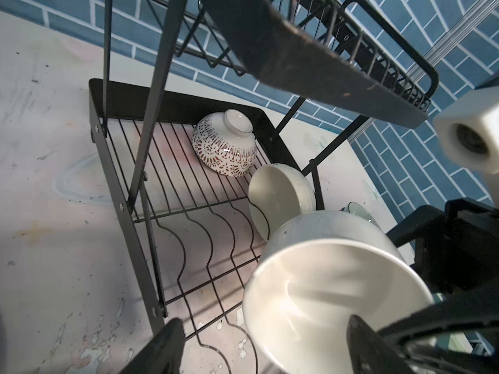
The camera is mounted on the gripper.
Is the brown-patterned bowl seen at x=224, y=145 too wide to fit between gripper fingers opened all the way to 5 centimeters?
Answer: Yes
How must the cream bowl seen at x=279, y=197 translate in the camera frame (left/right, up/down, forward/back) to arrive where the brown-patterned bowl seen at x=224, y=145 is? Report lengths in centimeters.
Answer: left: 8.2; up: 7.3; forward: 0.8
